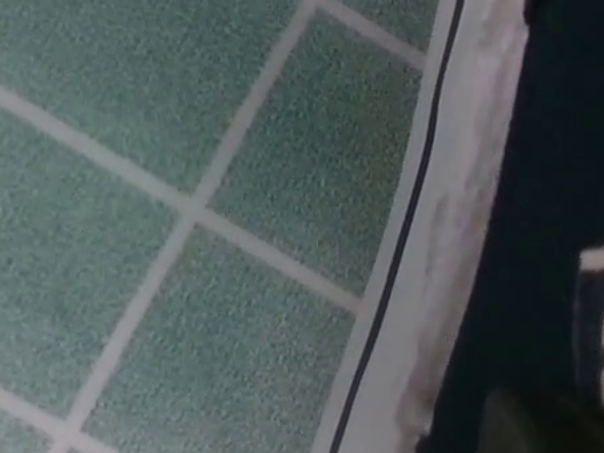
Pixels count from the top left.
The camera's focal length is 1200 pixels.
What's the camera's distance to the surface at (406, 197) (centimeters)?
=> About 21 cm
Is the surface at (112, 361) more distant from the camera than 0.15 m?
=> Yes
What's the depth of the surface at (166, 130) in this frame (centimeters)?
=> About 20 cm
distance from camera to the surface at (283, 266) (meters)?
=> About 0.20 m
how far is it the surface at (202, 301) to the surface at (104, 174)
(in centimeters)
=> About 3 cm
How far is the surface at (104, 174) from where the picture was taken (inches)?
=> About 8 in
